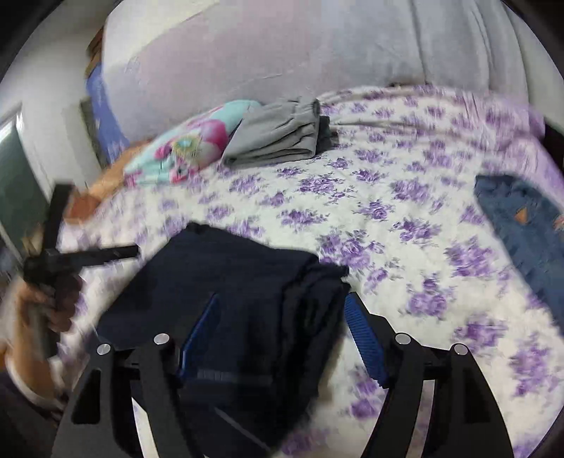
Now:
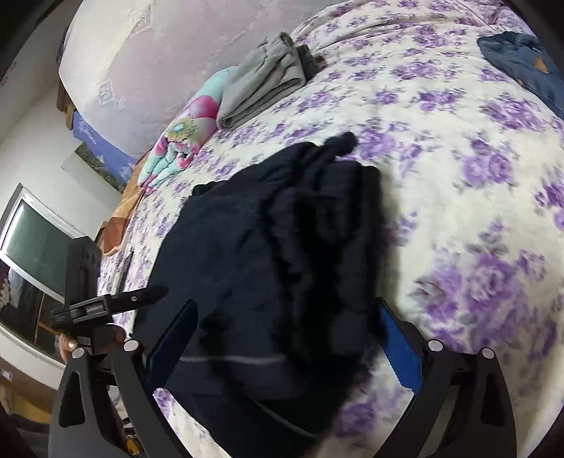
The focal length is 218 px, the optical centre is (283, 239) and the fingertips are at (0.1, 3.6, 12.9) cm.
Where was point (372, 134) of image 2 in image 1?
[354, 245]
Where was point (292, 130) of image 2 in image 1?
[290, 208]
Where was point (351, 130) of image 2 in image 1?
[341, 237]
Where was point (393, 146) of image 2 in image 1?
[367, 263]
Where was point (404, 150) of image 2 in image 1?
[373, 271]
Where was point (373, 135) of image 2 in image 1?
[354, 246]
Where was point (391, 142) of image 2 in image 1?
[366, 260]
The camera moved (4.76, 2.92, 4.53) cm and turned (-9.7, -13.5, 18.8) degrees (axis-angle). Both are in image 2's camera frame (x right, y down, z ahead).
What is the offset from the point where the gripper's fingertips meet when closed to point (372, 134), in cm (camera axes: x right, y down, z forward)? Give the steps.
Same point in image 1: (354, 245)
Lens distortion: too large to triangulate
Depth ≈ 17.0 cm
Right of the camera ≈ 8.1 cm
Down from the camera ≈ -9.6 cm
From the fingertips = (right, down, depth) - fingertips = (8.1, -9.6, 17.0) - (0.1, 3.6, 12.9) = (8.0, -13.2, 4.1) cm
Is that point where the fingertips would close? no
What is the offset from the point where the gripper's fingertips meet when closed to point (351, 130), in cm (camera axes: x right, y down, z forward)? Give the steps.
Same point in image 1: (341, 237)
Lens distortion: too large to triangulate
Depth ≈ 18.8 cm
Right of the camera ≈ 6.8 cm
Down from the camera ≈ -10.8 cm
From the fingertips = (right, down, depth) - fingertips = (6.8, -10.8, 18.8) - (0.1, 3.6, 12.9) = (6.7, -14.4, 5.9) cm
Is that point where the fingertips would close? no
